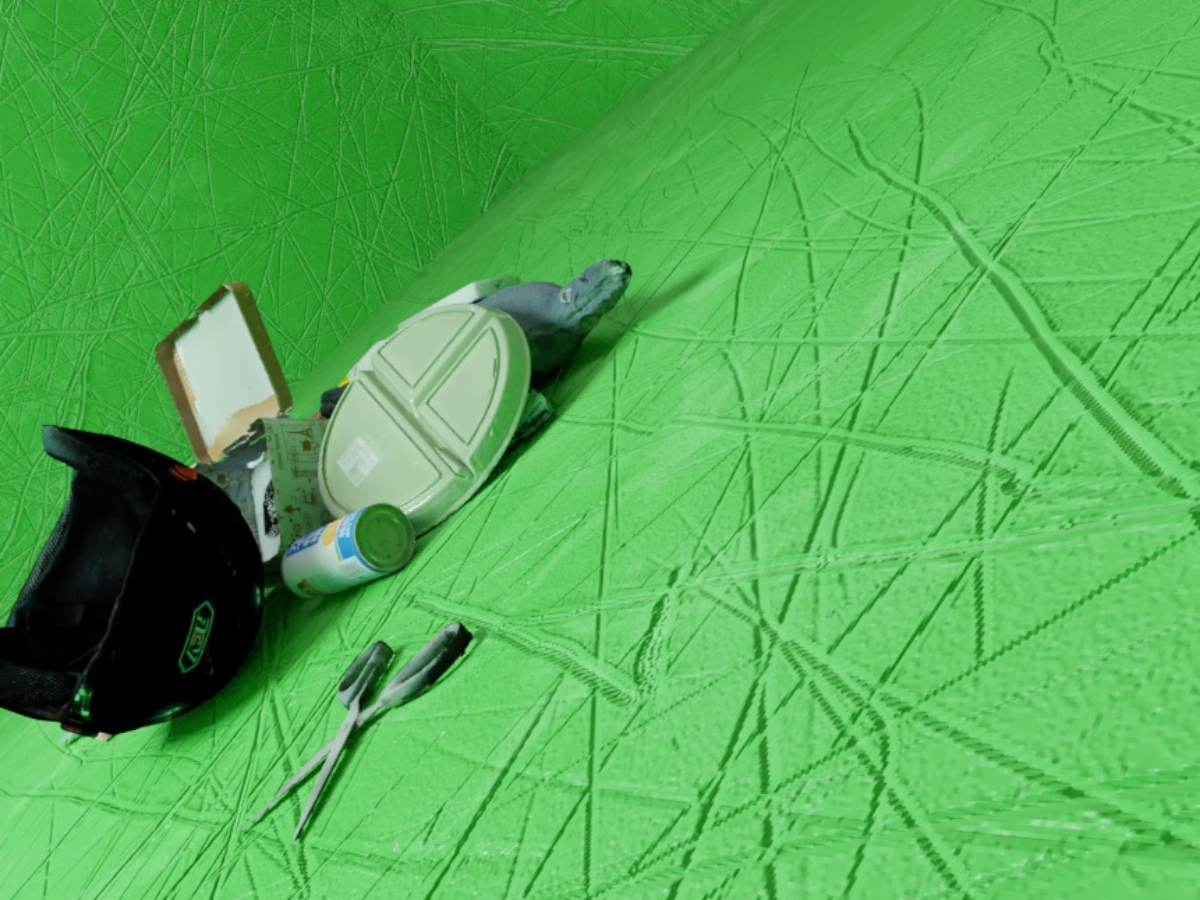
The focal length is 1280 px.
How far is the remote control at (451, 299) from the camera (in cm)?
125.2
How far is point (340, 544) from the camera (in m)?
0.982
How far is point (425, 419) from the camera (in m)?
1.051
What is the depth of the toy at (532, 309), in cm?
115.5
